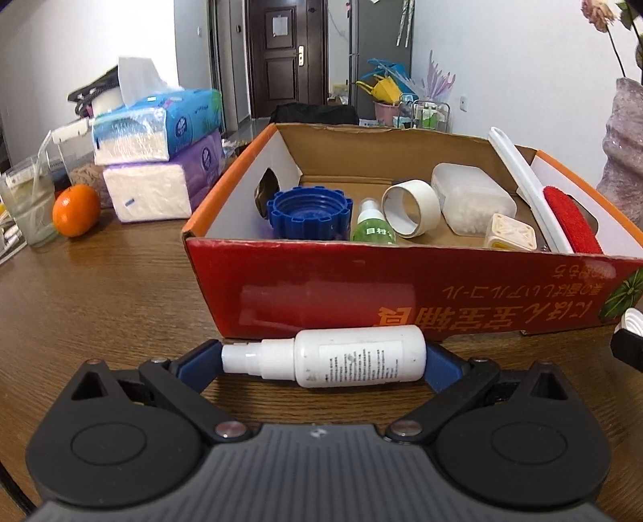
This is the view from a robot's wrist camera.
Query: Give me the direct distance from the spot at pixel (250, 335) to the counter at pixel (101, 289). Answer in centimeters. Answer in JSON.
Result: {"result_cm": 14.9}
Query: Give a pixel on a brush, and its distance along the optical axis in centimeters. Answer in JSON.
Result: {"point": [571, 217], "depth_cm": 18.9}
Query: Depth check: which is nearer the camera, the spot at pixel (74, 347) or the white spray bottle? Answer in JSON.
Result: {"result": "white spray bottle"}
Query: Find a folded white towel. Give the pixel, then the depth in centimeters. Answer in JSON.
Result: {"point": null, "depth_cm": null}
